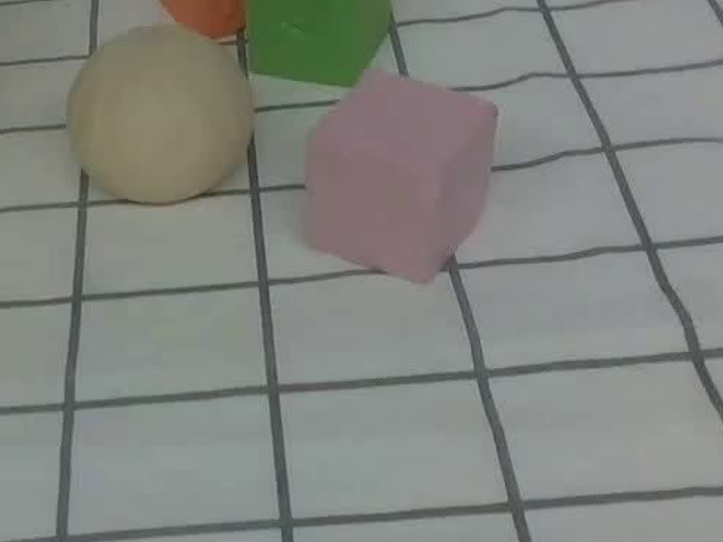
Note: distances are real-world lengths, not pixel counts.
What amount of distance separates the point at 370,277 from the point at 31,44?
6.48 inches

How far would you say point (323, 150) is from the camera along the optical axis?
0.33 metres

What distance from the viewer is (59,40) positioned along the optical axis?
437 mm

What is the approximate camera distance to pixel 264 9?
40.5cm

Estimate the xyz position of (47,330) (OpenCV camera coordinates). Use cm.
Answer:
(-7.8, 1.5, 32.7)

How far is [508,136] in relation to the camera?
1.270ft

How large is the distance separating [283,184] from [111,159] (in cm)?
5.0

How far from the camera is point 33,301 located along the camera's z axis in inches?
13.24

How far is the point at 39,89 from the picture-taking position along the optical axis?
0.41 meters

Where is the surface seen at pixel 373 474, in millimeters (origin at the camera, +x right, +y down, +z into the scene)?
(3, 44, 289)

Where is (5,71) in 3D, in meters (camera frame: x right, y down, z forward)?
(-0.114, -0.065, 0.424)

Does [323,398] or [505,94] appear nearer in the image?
[323,398]

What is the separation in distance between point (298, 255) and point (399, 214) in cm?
3.4

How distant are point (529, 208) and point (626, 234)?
0.03 meters

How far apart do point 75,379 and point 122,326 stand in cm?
2.1

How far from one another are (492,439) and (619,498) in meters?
0.03

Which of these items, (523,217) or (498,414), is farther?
(523,217)

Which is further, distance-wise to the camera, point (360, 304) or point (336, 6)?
point (336, 6)

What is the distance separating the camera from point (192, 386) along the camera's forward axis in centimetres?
31.1

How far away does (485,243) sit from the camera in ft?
1.15

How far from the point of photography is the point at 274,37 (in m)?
0.41

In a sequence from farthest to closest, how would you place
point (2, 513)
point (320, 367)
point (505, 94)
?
point (505, 94) > point (320, 367) > point (2, 513)

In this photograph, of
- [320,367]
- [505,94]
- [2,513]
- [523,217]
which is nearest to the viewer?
[2,513]
